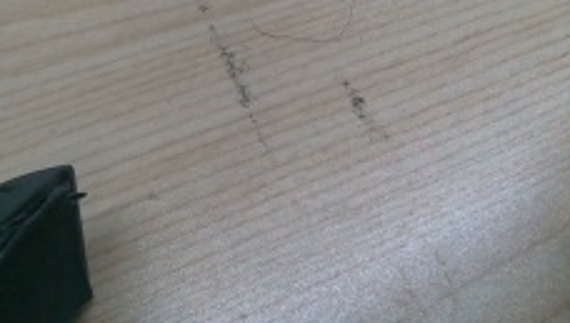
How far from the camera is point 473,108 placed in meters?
0.12

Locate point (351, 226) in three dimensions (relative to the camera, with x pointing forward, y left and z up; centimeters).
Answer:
(10.4, -1.3, -1.2)

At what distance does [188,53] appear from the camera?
12.2 centimetres

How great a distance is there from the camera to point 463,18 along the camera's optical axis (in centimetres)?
12.5

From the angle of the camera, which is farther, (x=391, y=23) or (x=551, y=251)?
(x=391, y=23)

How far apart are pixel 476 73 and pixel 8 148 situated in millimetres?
101

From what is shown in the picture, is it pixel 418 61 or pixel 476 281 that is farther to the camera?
pixel 418 61

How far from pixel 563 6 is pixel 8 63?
128mm

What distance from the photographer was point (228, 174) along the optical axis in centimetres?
10.9

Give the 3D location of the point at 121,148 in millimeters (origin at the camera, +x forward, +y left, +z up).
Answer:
(112, 34, 3)

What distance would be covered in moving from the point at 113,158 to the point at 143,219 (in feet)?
0.05

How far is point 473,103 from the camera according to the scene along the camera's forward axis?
0.378ft

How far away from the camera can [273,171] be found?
0.359 feet

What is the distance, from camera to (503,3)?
12.7cm

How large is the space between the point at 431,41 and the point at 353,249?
0.171 ft

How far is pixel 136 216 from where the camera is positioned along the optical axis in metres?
0.11

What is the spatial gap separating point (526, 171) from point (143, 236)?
76mm

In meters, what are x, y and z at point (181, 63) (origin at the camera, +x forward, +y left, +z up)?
(0.121, 0.023, 0.022)

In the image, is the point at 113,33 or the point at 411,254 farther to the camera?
the point at 113,33

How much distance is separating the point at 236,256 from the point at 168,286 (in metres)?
0.01

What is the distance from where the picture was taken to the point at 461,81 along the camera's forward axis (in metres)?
0.12
